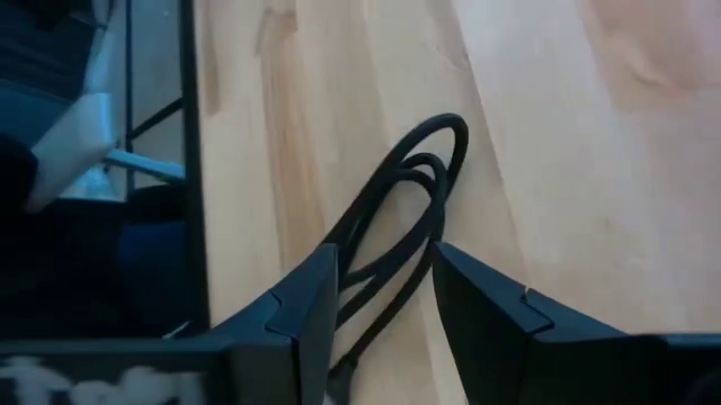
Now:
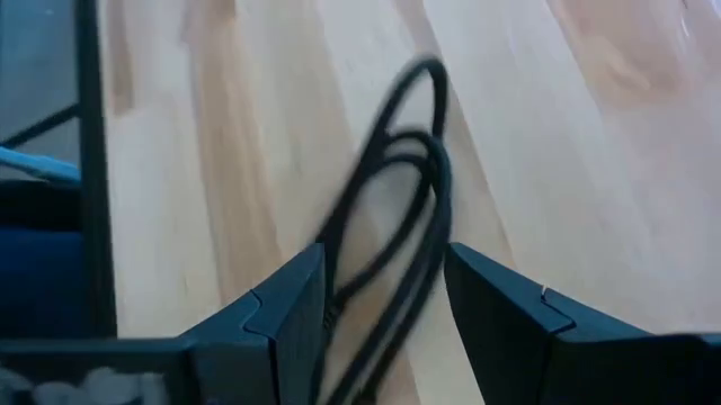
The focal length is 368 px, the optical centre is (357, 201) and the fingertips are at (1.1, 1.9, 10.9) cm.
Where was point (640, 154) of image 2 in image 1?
[652, 154]
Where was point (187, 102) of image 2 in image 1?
[259, 106]
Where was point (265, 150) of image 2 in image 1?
[319, 151]
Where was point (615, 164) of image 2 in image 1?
[626, 163]
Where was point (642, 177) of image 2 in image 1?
[652, 176]
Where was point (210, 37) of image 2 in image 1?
[277, 50]
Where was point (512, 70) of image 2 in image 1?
[535, 73]
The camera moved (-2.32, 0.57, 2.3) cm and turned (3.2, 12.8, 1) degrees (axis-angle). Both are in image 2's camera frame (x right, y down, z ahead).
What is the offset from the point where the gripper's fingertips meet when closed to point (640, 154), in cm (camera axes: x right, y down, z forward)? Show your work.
Same point in image 1: (652, 154)
Lens distortion: small
With the camera's turn undone = (652, 154) rotated by (-3.2, -12.8, -1) degrees = (534, 176)
Shift in x = 534 - 640 = -106 px
Pixels from centre = 534 - 357 = 177 px
Depth = (focal length * move right - pixels from centre * move ahead) / shift = (368 * (-2.32) - 177 * 2.3) / (-106) = (-853.76 - 407.1) / (-106) = -1260.86 / (-106) = 11.9 cm
Right of the camera = (x - centre x) * depth / focal length = (640 - 357) * 11.9 / 368 = 9.2 cm
Down from the camera = (y - centre y) * depth / focal length = (154 - 201) * 11.9 / 368 = -1.5 cm
Offset = (right, down, depth) - fingertips = (9.2, -1.5, 11.9) - (1.1, 1.9, 10.9) = (8.1, -3.4, 1.0) cm
Between the fingers? no
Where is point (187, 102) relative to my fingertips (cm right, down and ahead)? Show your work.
Same point in image 1: (259, 106)
Lens distortion: small
With the camera's turn undone = (259, 106) rotated by (-3.2, -12.8, -1) degrees = (164, 123)
Shift in x = 164 - 187 = -23 px
Pixels from centre = 164 - 357 = -193 px
Depth = (focal length * move right - pixels from centre * move ahead) / shift = (368 * (-2.32) - (-193) * 2.3) / (-23) = (-853.76 - (-443.9)) / (-23) = -409.86 / (-23) = 17.8 cm
Right of the camera = (x - centre x) * depth / focal length = (187 - 357) * 17.8 / 368 = -8.2 cm
Down from the camera = (y - centre y) * depth / focal length = (102 - 201) * 17.8 / 368 = -4.8 cm
Offset = (right, down, depth) - fingertips = (-8.2, -4.8, 17.8) - (1.1, 1.9, 10.9) = (-9.3, -6.7, 6.9) cm
Between the fingers? no
